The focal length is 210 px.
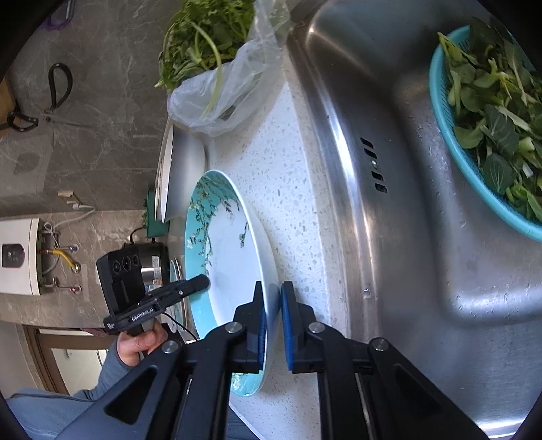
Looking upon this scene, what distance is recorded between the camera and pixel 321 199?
4.49 inches

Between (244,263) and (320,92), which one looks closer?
(320,92)

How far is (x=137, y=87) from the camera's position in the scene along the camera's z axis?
0.275m

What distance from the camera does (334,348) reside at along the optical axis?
2.59 inches

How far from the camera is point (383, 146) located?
0.158 m

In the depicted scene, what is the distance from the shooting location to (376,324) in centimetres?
11.1

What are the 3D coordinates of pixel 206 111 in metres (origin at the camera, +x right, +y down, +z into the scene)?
(-0.056, -0.107, 0.153)

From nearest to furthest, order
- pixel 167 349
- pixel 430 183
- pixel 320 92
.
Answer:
pixel 167 349, pixel 320 92, pixel 430 183

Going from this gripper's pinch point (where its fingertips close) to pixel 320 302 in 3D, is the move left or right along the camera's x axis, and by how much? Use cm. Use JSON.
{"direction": "right", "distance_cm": 2.7}

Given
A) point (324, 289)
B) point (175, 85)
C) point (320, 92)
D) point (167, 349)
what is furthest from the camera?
point (175, 85)

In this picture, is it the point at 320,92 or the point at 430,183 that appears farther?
the point at 430,183

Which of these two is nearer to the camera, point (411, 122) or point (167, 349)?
point (167, 349)

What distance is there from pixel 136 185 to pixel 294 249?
786 millimetres

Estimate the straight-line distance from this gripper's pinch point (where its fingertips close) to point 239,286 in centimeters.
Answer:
6.6

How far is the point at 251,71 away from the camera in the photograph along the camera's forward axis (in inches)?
4.69

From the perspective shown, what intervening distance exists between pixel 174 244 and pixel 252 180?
49.1cm

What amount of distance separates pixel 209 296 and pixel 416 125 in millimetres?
362

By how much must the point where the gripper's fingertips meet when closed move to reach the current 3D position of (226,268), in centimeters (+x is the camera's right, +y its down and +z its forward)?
(-4.7, 0.0, 7.9)

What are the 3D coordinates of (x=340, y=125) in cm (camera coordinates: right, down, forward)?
(5.1, -7.8, 13.0)

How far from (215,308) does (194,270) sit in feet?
0.183

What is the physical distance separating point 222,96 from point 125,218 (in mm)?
1007

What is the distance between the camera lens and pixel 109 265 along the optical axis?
0.661ft

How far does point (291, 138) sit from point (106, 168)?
0.676m

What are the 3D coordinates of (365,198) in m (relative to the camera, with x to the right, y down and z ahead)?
(0.062, -0.023, 0.123)

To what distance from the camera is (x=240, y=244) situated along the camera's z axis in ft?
0.591

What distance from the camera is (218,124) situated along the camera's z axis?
0.559 feet

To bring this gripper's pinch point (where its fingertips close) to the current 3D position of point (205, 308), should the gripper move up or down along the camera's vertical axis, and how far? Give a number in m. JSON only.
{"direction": "down", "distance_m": 0.059}
